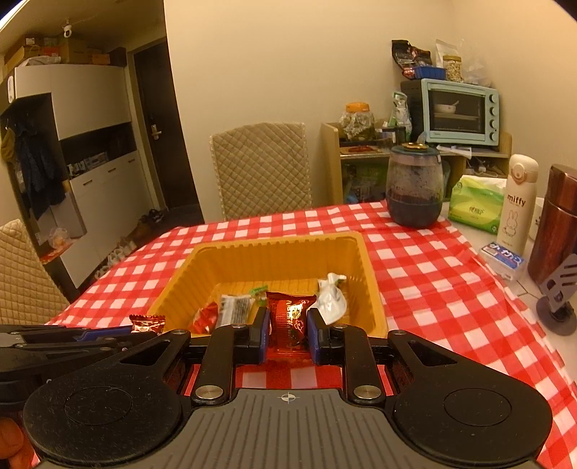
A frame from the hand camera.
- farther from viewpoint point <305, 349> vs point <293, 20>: point <293, 20>
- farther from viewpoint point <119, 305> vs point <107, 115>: point <107, 115>
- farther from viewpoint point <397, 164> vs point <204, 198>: point <204, 198>
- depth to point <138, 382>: 2.1 inches
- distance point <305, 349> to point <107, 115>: 118.8 inches
